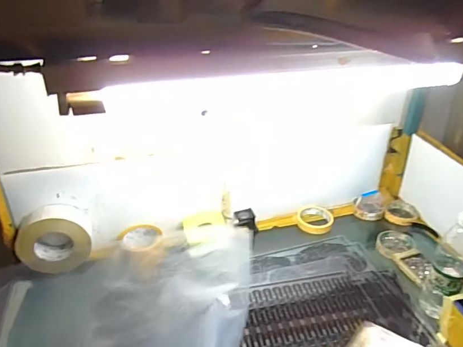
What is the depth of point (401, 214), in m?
1.073
